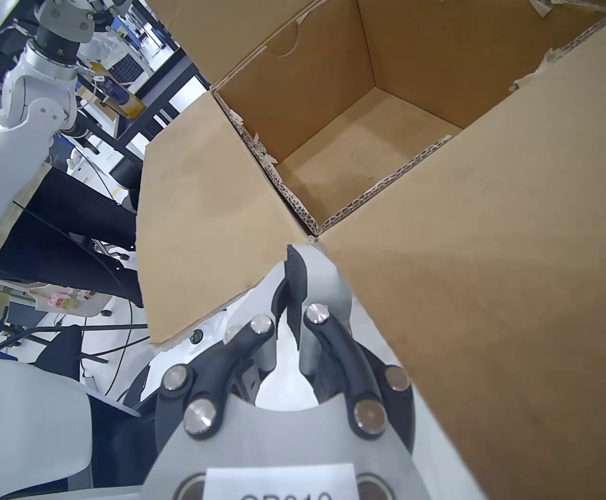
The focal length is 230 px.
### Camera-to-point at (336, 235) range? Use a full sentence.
The estimated depth of the point at (336, 235) from the camera is 127 mm.

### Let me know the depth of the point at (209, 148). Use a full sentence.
Seen from the camera, the point at (209, 148) lies at a depth of 216 mm.

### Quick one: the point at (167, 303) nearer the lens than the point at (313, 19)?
yes

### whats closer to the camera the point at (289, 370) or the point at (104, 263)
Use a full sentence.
Between the point at (289, 370) and the point at (104, 263), the lens is nearest to the point at (289, 370).

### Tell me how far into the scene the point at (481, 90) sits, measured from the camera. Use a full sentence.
The estimated depth of the point at (481, 90) from the camera is 214 mm.

